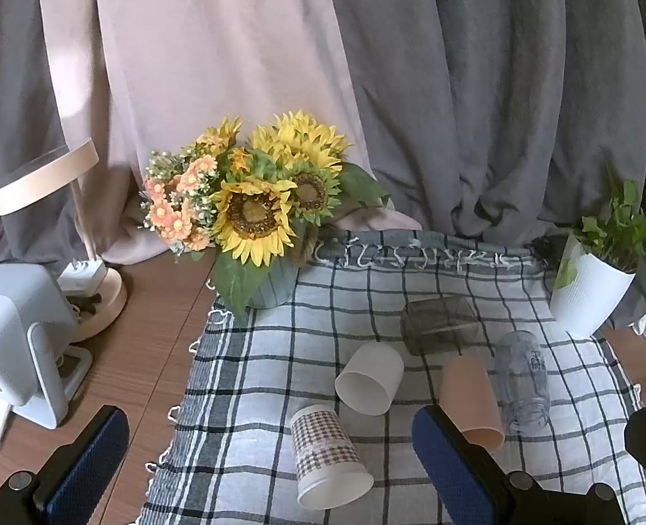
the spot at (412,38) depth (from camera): 39.9 centimeters
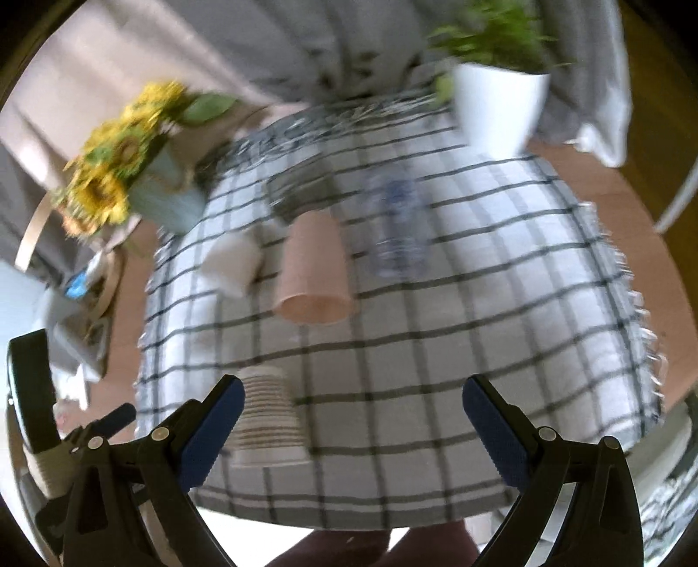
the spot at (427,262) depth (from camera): 28.4 centimeters
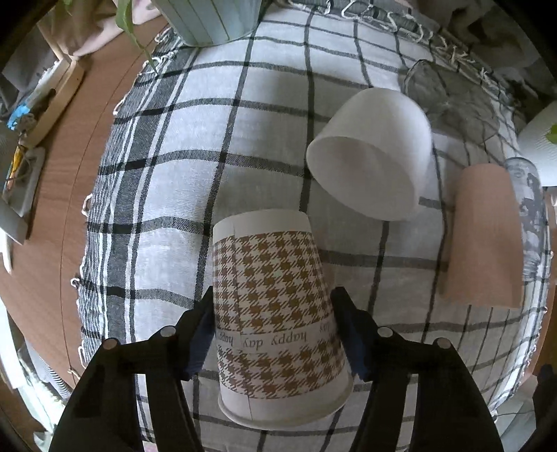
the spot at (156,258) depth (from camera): 13.6 centimeters
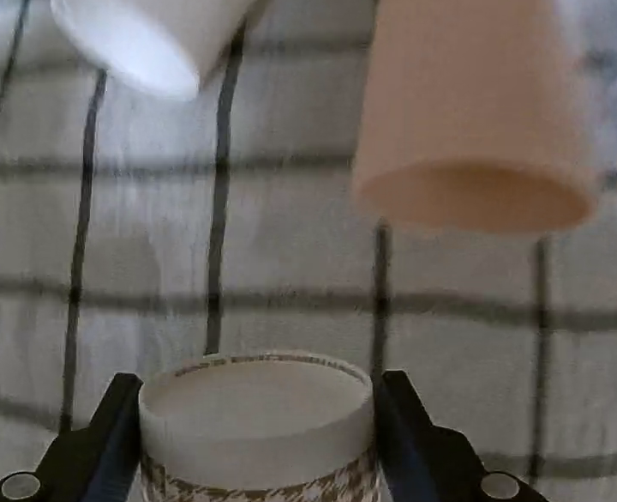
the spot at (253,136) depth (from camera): 20.0 centimeters
